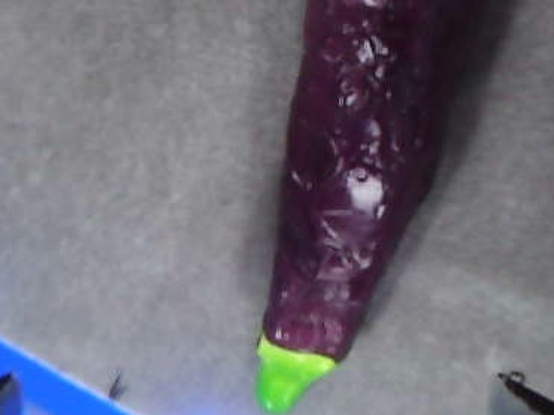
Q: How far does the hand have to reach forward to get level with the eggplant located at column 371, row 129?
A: 2.8 centimeters
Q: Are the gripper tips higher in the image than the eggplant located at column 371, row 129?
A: no
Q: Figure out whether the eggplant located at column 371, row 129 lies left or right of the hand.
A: right
